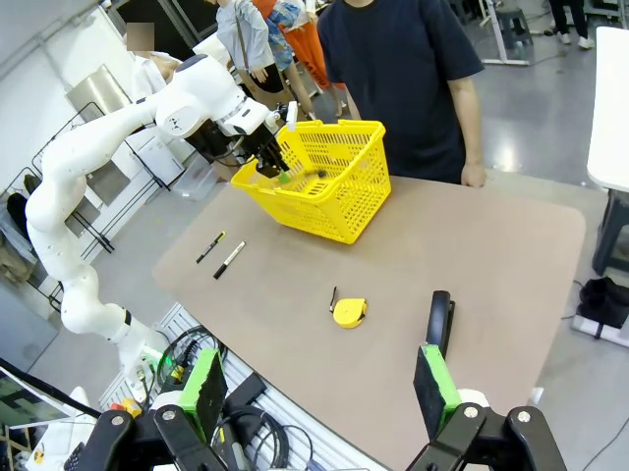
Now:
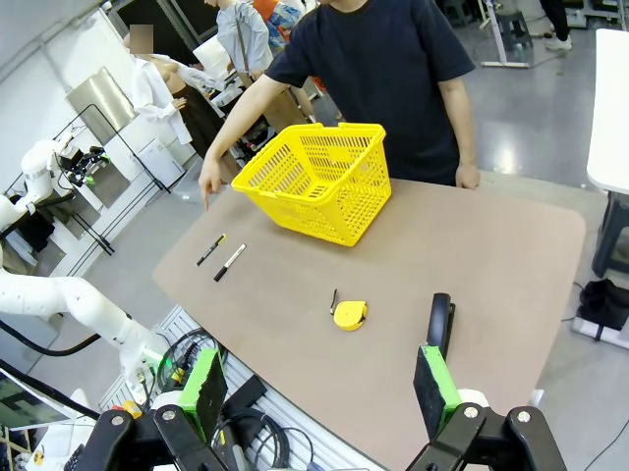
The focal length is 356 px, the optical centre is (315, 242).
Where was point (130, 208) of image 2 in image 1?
[130, 206]
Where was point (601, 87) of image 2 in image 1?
[602, 85]
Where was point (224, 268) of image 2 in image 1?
[224, 265]
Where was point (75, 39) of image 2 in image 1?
[74, 37]
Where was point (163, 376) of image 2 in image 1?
[163, 374]
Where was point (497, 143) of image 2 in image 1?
[497, 141]
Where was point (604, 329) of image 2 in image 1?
[604, 327]
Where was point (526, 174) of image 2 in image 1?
[526, 172]
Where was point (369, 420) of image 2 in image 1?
[368, 418]
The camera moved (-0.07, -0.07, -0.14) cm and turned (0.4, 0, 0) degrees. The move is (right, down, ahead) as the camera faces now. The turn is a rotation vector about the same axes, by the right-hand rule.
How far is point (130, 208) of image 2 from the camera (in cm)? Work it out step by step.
In image 1: (130, 206)
Lens distortion: too large to triangulate
Estimated depth ≈ 440.8 cm
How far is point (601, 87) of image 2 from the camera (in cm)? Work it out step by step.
In image 1: (602, 85)
Lens distortion: too large to triangulate
Estimated depth ≈ 78.5 cm
